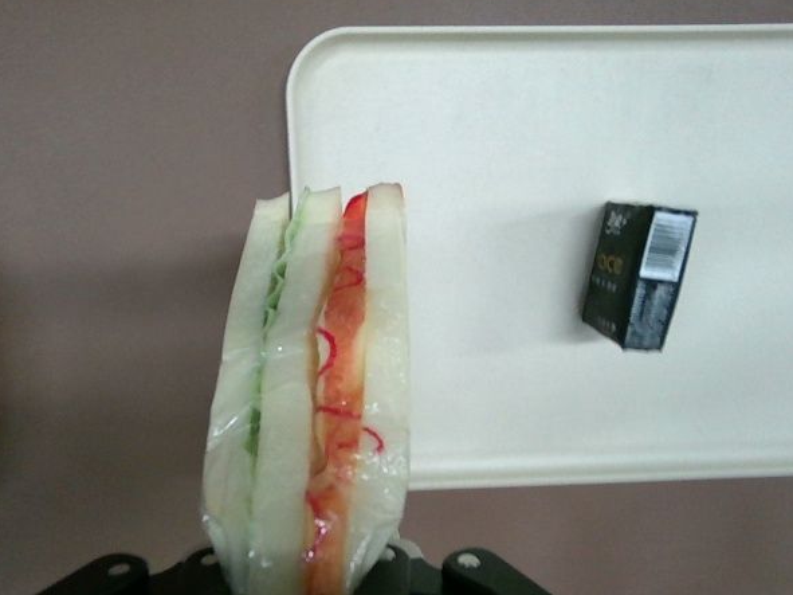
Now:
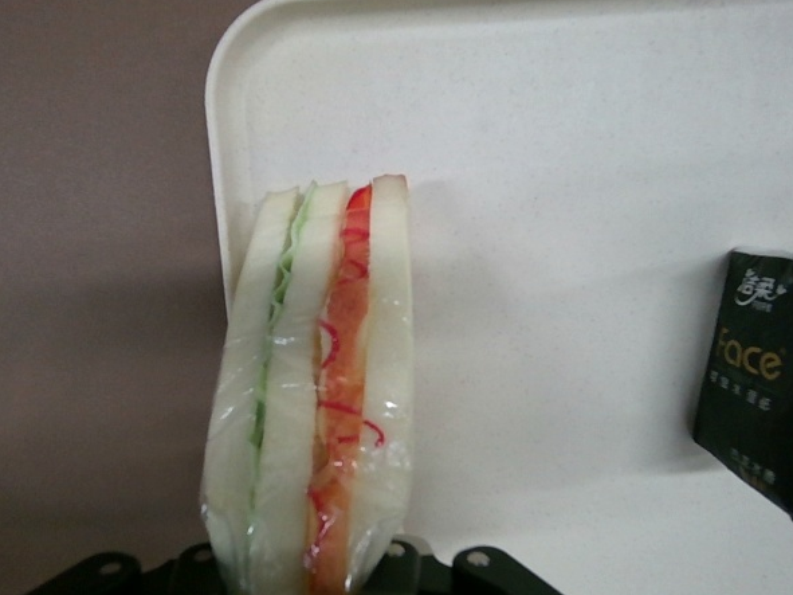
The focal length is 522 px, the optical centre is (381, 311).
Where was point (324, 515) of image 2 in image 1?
moved
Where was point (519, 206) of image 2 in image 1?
[479, 168]
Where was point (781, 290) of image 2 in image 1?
[624, 222]
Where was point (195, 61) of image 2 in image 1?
[275, 65]
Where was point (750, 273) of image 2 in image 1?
[613, 213]
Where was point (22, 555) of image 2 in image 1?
[140, 396]
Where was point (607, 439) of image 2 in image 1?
[529, 320]
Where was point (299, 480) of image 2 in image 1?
moved
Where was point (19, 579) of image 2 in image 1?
[138, 413]
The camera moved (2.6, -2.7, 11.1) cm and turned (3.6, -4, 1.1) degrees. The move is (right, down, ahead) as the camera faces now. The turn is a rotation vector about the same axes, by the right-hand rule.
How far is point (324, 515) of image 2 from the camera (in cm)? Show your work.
Match in image 1: it moved, so can't triangulate
Depth ≈ 10.6 cm
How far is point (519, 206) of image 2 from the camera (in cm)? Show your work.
Match in image 1: (479, 168)
Lens distortion: small
Corrected for the turn = (479, 168) rotated by (-3.6, 4, -1.1) degrees = (513, 199)
Disparity in y = 199 - 206 = -7 px, too small to triangulate
Depth ≈ 18.6 cm
